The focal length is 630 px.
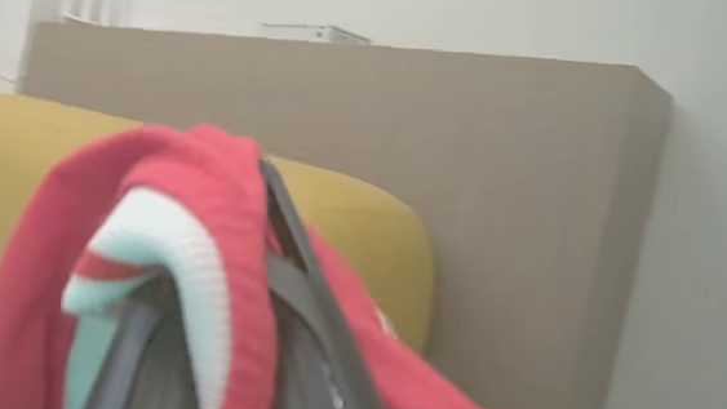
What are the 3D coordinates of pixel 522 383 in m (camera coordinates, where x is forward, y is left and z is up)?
(0.873, -0.191, -0.221)

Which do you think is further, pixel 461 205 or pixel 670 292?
pixel 670 292

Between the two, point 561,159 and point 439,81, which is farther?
point 439,81

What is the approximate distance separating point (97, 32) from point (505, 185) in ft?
3.476

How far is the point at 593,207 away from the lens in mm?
833

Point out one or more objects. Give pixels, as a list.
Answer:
- red cloth [174, 244]

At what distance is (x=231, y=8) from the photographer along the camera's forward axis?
1.561m

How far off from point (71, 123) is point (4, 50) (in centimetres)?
83.8

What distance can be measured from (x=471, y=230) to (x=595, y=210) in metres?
0.153

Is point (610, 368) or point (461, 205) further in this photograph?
point (610, 368)

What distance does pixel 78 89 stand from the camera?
1.461m

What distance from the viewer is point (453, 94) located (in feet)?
3.042

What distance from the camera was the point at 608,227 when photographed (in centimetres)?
85.5

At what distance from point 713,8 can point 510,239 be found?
1.577 ft

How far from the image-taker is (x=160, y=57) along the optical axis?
1.292 m

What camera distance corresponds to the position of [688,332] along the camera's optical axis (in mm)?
993

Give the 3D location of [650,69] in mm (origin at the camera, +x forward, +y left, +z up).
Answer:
(1049, -430, 210)

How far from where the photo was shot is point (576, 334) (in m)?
0.841
